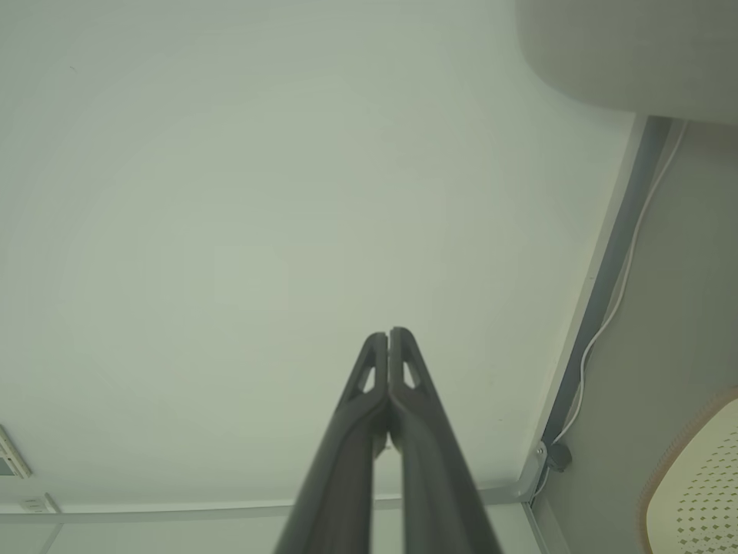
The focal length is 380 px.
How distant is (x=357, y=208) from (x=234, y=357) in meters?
0.387

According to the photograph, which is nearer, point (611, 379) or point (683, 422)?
point (683, 422)

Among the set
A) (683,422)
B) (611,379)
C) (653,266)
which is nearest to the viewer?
(683,422)

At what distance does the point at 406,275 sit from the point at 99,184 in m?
0.511

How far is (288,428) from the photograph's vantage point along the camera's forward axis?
85.2 cm

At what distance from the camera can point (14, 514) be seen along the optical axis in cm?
91.4

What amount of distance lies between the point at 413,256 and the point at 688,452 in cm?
47.4

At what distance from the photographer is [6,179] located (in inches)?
23.31

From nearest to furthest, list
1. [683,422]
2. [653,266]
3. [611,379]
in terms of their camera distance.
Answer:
[683,422], [653,266], [611,379]

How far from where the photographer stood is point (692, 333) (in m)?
0.544

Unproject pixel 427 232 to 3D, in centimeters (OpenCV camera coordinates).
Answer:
(10.1, -7.7, 67.0)

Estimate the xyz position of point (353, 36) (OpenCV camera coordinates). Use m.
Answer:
(-0.021, -0.327, 0.539)

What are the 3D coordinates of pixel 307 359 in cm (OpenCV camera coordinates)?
(-12.8, 16.9, 77.1)

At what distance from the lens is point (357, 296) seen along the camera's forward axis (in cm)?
71.5

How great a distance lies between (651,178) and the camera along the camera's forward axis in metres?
0.637

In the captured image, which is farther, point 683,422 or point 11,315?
point 11,315

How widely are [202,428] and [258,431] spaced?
0.396 ft

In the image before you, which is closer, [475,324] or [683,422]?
[683,422]

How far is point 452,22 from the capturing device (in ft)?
1.766

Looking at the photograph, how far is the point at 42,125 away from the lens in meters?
0.564

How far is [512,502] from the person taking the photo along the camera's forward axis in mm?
951

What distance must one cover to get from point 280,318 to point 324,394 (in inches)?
8.26

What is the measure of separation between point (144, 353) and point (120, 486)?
43.5cm
